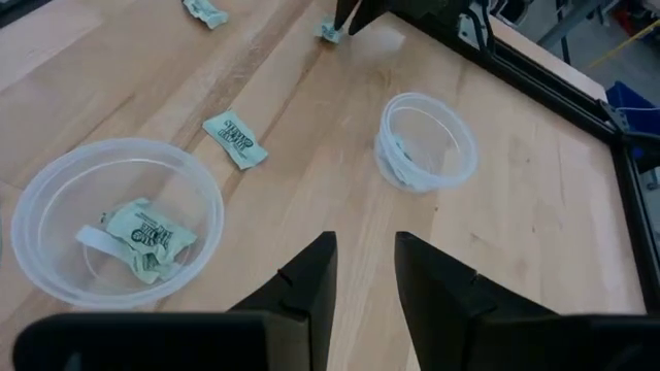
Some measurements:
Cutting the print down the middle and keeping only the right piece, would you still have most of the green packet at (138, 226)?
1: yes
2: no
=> 2
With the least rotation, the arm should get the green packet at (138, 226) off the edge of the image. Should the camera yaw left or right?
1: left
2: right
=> 2
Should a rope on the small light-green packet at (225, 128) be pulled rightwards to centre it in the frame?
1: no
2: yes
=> 2
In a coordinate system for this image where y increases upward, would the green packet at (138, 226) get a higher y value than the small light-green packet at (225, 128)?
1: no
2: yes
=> 1
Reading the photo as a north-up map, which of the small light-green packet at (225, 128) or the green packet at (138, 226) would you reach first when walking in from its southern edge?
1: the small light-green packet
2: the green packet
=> 2
